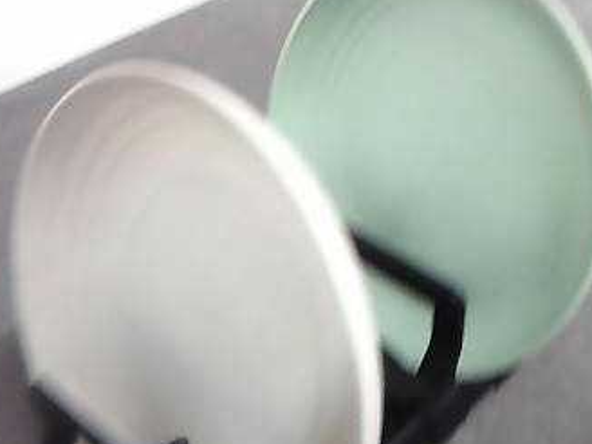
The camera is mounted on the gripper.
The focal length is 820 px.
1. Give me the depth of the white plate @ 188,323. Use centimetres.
34.4 centimetres.
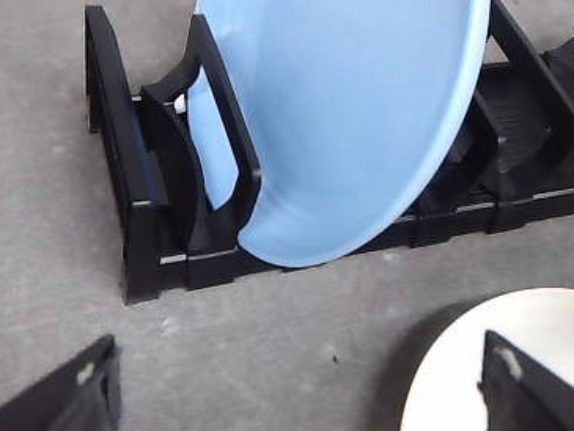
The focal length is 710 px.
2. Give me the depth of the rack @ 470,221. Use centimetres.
39.6 centimetres.
